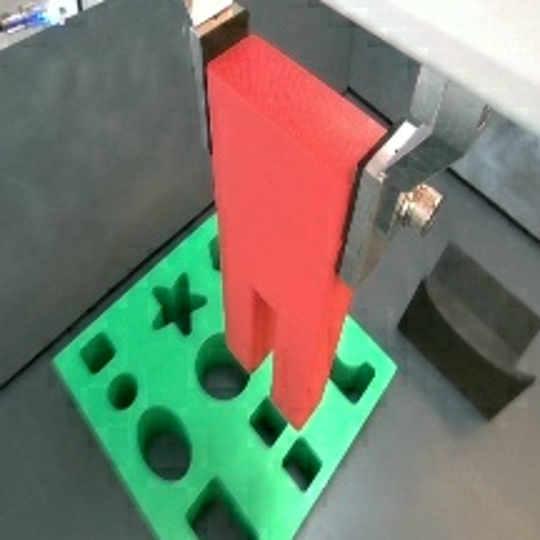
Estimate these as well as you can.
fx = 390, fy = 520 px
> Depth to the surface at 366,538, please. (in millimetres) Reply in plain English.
Close to 354 millimeters.
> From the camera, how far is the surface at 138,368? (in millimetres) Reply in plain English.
Its depth is about 355 millimeters.
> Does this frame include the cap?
No.
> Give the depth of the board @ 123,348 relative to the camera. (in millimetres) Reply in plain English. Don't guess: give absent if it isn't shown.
The depth is 362 millimeters.
